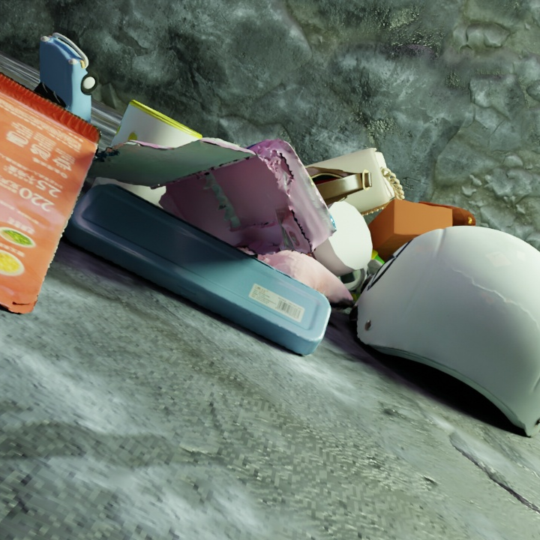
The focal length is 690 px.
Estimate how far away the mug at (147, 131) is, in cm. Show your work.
Opposite edges: (166, 115), (128, 191)
Real size ≈ 9.2 cm
Size in the image = √((166 - 128)² + (191 - 115)²) = 85 px
Distance = focal length · real size / size in the image = 690 · 9.2 / 85 = 74.7 cm
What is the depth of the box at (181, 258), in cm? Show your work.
Opposite edges: (76, 204), (325, 330)
Real size ≈ 22.1 cm
Size in the image = √((325 - 76)² + (330 - 204)²) = 279 px
Distance = focal length · real size / size in the image = 690 · 22.1 / 279 = 54.7 cm
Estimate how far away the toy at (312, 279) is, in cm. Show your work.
Opposite edges: (267, 253), (351, 306)
Real size ≈ 9.6 cm
Size in the image = √((351 - 267)² + (306 - 253)²) = 99 px
Distance = focal length · real size / size in the image = 690 · 9.6 / 99 = 66.9 cm
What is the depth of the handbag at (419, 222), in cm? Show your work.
Opposite edges: (374, 250), (469, 211)
Real size ≈ 13.7 cm
Size in the image = √((469 - 374)² + (250 - 211)²) = 103 px
Distance = focal length · real size / size in the image = 690 · 13.7 / 103 = 91.8 cm
